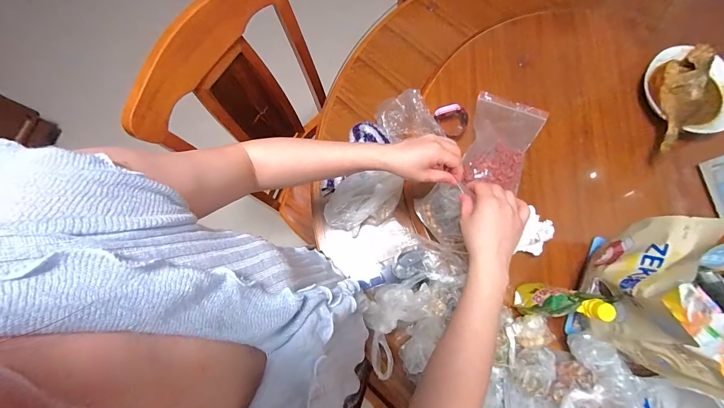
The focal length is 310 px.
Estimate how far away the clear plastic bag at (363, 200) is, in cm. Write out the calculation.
Endpoints: (325, 203), (398, 203)
True size ≈ 15.1 cm
Size in pixels = 398 - 325 = 73 px
Distance from the camera = focal length × true size / size in pixels = 310 × 15.1 / 73 = 64.1 cm
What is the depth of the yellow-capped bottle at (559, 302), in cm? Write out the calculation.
Endpoints: (513, 300), (616, 309)
True size ≈ 16.1 cm
Size in pixels = √((616 - 513)² + (309 - 300)²) = 103 px
Distance from the camera = focal length × true size / size in pixels = 310 × 16.1 / 103 = 48.5 cm
